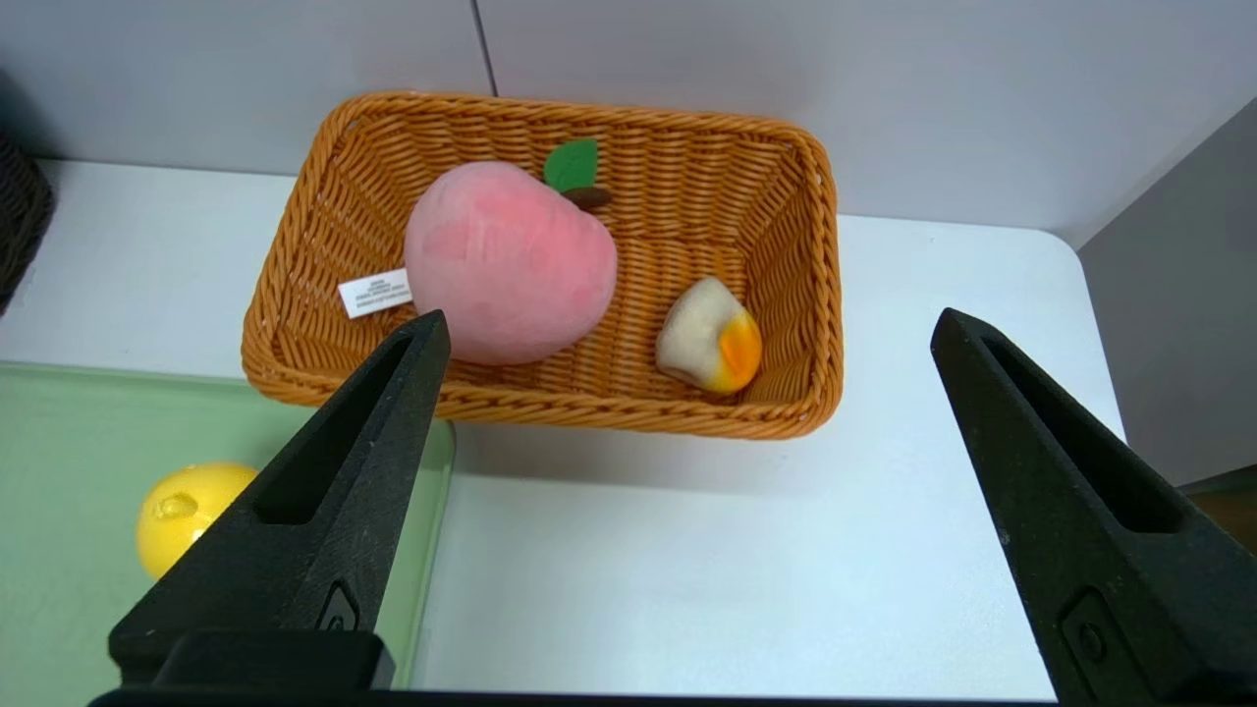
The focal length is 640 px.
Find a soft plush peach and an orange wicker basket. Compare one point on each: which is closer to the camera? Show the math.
Soft plush peach: pixel (508, 251), depth ≈ 32.3 cm
Orange wicker basket: pixel (718, 180), depth ≈ 40.0 cm
Depths: 32.3 < 40.0
Closer: soft plush peach
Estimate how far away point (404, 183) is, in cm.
41.3
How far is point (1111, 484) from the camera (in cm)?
8.1
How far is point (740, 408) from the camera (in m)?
0.301
